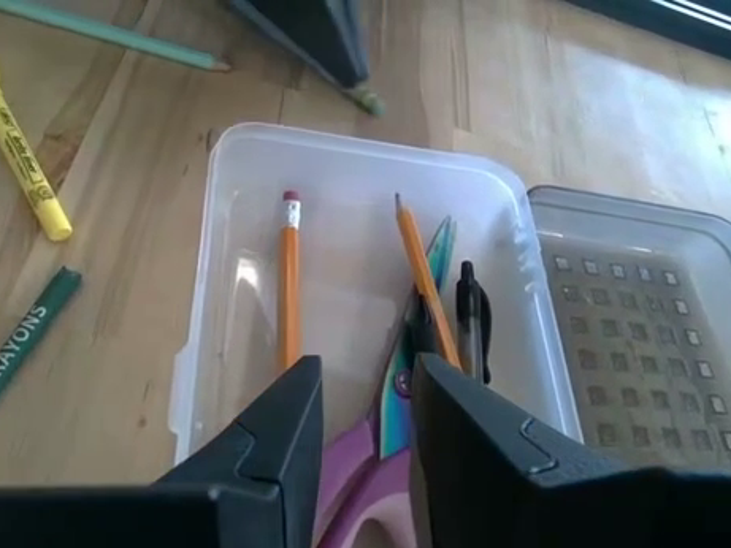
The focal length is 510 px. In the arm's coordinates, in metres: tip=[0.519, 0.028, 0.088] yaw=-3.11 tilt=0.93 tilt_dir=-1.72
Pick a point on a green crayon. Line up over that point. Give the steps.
Green crayon: at (2, 365)
Going straight down, the gripper lands at: (290, 464)
Error right in the image ≈ -0.099 m
Error up in the image ≈ 0.024 m
Image right, in the arm's axes = (cos(yaw), sin(yaw)) = (cos(-3.11), sin(-3.11)) = (-1.000, -0.032)
Image up, in the arm's axes = (-sin(yaw), cos(yaw)) = (0.032, -1.000)
Move = error right × image right + error up × image up = -0.099 × (-1.000, -0.032) + 0.024 × (0.032, -1.000) = (0.100, -0.021) m
Goal = tip + move = (0.519, 0.028) + (0.100, -0.021) = (0.619, 0.007) m
Distance to move = √(0.100² + (-0.021)²) = 0.102 m
Lined up before the move (within 0.02 m)? 0.102 ≥ 0.02, so no
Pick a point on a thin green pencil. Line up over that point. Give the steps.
Thin green pencil: at (137, 40)
Going straight down, the gripper lands at: (290, 464)
Error right in the image ≈ -0.088 m
Error up in the image ≈ 0.196 m
Image right, in the arm's axes = (cos(yaw), sin(yaw)) = (cos(-3.11), sin(-3.11)) = (-1.000, -0.032)
Image up, in the arm's axes = (-sin(yaw), cos(yaw)) = (0.032, -1.000)
Move = error right × image right + error up × image up = -0.088 × (-1.000, -0.032) + 0.196 × (0.032, -1.000) = (0.094, -0.193) m
Goal = tip + move = (0.519, 0.028) + (0.094, -0.193) = (0.613, -0.165) m
Distance to move = √(0.094² + (-0.193)²) = 0.215 m
Lined up before the move (within 0.02 m)? 0.215 ≥ 0.02, so no
